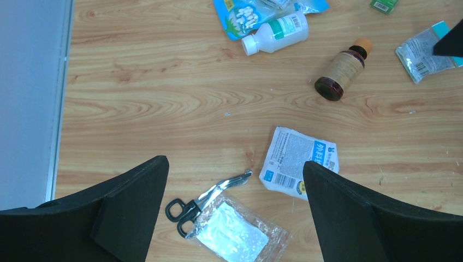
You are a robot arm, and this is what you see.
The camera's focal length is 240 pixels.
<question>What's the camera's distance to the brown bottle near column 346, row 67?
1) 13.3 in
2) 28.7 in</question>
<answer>1) 13.3 in</answer>
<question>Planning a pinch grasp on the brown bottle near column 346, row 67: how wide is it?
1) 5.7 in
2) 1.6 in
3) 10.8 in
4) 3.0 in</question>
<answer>2) 1.6 in</answer>
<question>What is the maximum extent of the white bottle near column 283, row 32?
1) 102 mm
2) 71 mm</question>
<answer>1) 102 mm</answer>
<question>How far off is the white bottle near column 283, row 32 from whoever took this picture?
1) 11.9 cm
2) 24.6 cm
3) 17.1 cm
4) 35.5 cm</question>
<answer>4) 35.5 cm</answer>
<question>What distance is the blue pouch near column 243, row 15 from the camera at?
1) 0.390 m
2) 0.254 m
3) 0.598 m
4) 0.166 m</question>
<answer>1) 0.390 m</answer>
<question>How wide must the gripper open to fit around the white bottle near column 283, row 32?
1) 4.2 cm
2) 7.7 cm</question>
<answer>1) 4.2 cm</answer>
